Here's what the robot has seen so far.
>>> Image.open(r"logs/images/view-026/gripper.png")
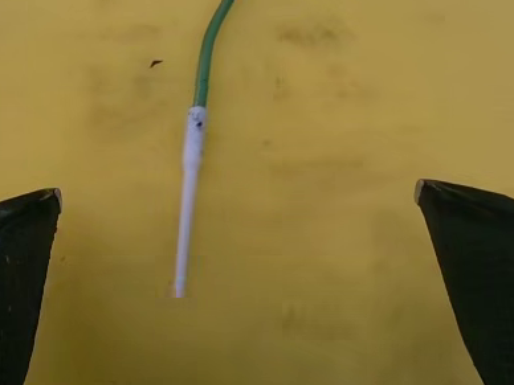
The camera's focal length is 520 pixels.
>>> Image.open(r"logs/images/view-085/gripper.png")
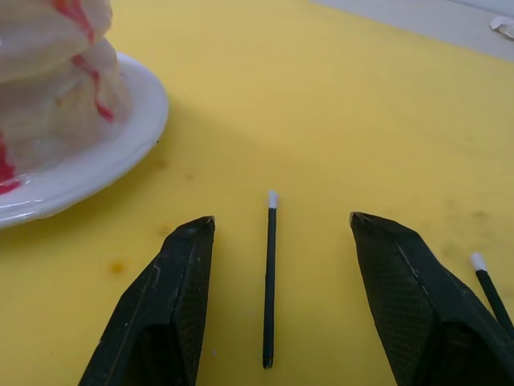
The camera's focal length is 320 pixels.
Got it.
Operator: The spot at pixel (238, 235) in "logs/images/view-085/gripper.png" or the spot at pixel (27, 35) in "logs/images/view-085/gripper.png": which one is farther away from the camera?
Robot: The spot at pixel (238, 235) in "logs/images/view-085/gripper.png"
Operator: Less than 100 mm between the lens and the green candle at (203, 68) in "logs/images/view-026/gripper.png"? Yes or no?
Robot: No
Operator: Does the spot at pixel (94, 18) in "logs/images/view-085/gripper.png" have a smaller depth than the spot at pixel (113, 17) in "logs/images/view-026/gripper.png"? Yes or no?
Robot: Yes
